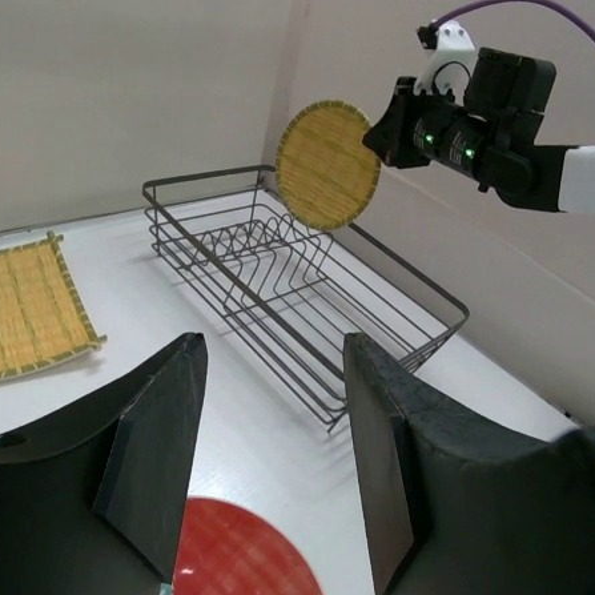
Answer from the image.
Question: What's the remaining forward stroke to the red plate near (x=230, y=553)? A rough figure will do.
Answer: ~2 centimetres.

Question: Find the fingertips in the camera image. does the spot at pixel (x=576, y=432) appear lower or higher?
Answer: Lower.

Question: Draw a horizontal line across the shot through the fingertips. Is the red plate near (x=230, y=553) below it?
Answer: Yes.

